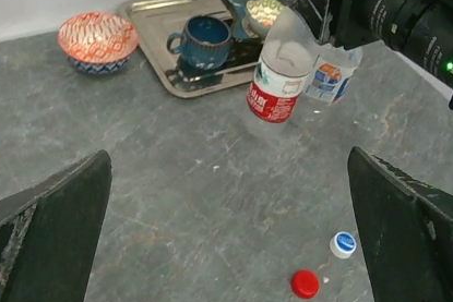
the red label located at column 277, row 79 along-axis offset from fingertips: 0.258 metres.
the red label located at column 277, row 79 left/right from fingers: Right: 0.052 metres.
